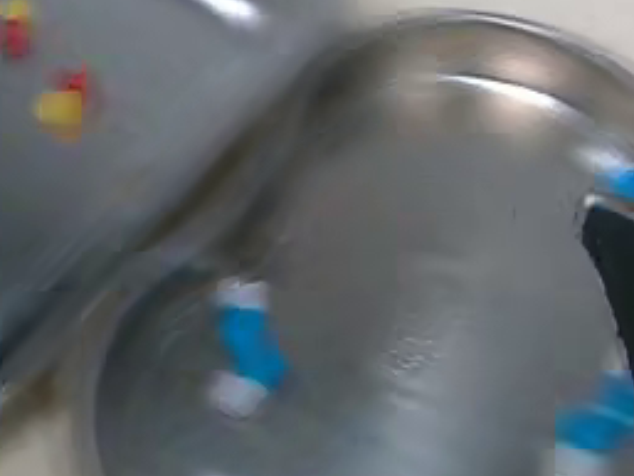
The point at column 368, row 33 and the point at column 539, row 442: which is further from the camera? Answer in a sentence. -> The point at column 368, row 33 lies farther out.
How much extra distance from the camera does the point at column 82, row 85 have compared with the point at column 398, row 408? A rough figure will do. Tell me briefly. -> 59 millimetres behind.
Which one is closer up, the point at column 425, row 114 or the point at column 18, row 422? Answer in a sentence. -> The point at column 18, row 422 is in front.
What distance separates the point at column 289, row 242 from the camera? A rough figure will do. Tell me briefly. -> About 248 millimetres from the camera.
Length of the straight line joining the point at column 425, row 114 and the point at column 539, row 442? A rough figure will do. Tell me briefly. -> About 95 millimetres.
